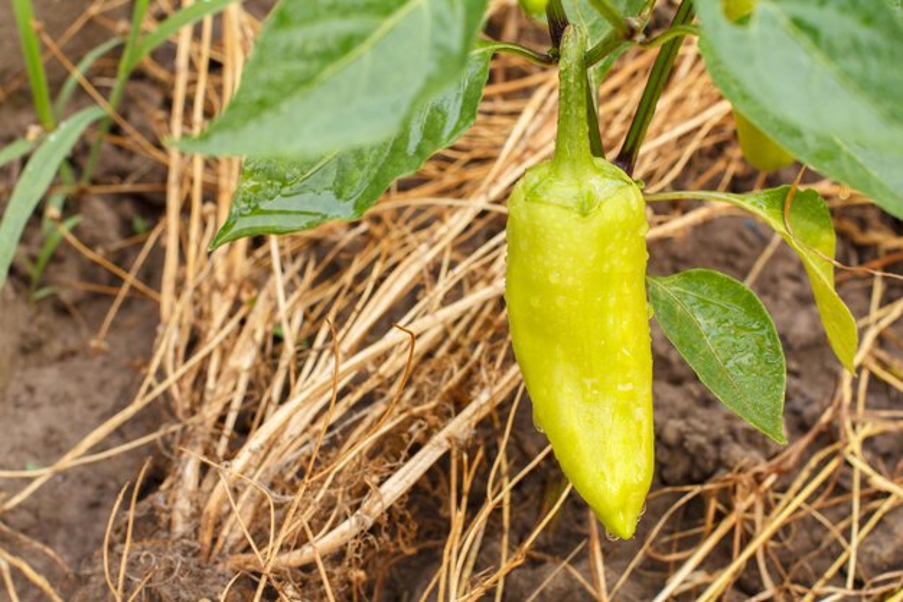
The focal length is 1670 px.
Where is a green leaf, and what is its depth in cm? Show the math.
Pixel: (349, 169)
Endpoints: (211, 244), (488, 74)
Size in the image = √((488 − 211)² + (244 − 74)²) = 325 px
Actual size ≈ 8.6 cm
Depth = focal length × actual size ÷ size in the image = 1670 × 8.6 ÷ 325 = 44.2 cm
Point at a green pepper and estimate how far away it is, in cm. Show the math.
Pixel: (583, 308)
Endpoints: (570, 26), (613, 533)
Size in the image = √((613 − 570)² + (533 − 26)²) = 509 px
Actual size ≈ 13.4 cm
Depth = focal length × actual size ÷ size in the image = 1670 × 13.4 ÷ 509 = 44.0 cm
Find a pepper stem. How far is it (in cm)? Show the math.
Pixel: (573, 104)
Endpoints: (571, 23), (571, 169)
Size in the image = 169 − 23 = 146 px
Actual size ≈ 3.7 cm
Depth = focal length × actual size ÷ size in the image = 1670 × 3.7 ÷ 146 = 42.3 cm
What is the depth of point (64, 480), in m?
0.60
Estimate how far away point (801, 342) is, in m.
0.64
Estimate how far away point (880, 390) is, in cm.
63.4
